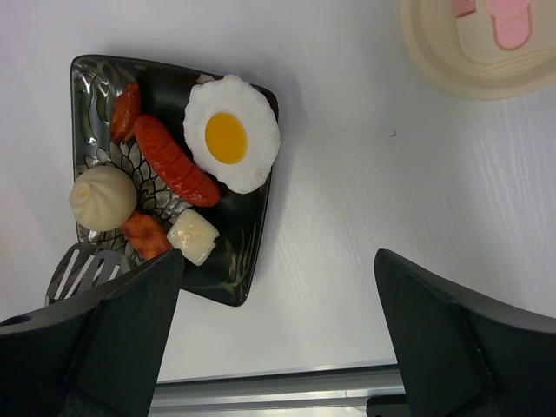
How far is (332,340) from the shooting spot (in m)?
0.313

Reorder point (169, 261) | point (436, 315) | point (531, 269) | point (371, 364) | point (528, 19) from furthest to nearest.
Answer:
point (371, 364), point (531, 269), point (528, 19), point (169, 261), point (436, 315)

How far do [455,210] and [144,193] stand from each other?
10.48 inches

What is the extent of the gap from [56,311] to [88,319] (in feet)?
0.035

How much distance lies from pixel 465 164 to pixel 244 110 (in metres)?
0.160

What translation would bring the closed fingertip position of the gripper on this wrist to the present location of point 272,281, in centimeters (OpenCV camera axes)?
(-0.7, 4.5, 16.5)

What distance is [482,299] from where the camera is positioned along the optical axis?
0.293 ft

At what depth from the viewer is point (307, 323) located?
31.6cm

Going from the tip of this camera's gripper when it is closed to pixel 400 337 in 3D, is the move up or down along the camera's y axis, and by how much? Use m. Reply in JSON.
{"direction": "down", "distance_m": 0.024}

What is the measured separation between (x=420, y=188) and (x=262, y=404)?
0.280m

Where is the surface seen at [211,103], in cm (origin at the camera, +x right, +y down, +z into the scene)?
(-5.3, -8.2, 25.7)

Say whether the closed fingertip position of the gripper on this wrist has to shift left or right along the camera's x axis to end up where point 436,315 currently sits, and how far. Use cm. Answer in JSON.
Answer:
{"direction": "right", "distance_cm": 4.3}

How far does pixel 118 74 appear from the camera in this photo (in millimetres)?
277

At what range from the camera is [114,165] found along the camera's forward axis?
31.6 centimetres

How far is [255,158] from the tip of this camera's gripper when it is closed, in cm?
12.1

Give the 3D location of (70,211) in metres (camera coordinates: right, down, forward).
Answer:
(-0.231, -0.001, 0.370)

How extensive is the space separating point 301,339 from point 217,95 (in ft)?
0.752

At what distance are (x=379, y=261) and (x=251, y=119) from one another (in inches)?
5.70

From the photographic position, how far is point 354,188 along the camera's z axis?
266 mm

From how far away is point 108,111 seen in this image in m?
0.294

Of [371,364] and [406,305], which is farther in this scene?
[371,364]

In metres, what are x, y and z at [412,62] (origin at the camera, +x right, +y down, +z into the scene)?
(0.089, -0.101, 0.229)

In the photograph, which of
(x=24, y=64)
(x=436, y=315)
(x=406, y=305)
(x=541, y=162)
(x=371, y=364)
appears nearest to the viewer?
(x=436, y=315)

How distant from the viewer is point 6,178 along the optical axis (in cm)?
38.7

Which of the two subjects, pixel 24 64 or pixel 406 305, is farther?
pixel 24 64

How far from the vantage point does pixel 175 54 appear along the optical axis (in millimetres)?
280

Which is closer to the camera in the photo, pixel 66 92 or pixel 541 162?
pixel 541 162
